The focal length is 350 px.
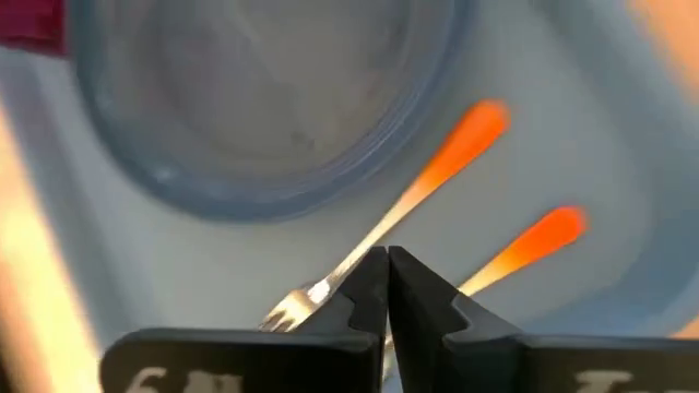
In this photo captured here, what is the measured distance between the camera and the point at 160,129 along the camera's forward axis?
21.9cm

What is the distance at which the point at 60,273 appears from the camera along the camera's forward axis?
10.78 inches

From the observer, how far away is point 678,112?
15.1 cm

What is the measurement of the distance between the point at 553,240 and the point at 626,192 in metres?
0.037

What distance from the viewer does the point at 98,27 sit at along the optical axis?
224 millimetres

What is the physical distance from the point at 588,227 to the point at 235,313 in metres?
0.199

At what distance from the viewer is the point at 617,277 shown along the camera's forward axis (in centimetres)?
15.7

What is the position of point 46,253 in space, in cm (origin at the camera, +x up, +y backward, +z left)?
(-4.3, -28.0, 24.5)

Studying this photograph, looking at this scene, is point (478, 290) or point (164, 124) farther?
point (164, 124)

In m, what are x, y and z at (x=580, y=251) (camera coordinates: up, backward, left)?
(-0.024, -0.162, -0.105)

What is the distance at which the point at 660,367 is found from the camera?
35 millimetres

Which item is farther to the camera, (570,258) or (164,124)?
(164,124)

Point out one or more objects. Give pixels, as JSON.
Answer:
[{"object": "fork", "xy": [362, 250]}]

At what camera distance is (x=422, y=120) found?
0.584ft

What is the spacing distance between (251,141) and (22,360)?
11.02 inches

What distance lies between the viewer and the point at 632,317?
0.495ft

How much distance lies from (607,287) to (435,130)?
0.106m

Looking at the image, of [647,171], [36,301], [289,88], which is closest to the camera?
[647,171]
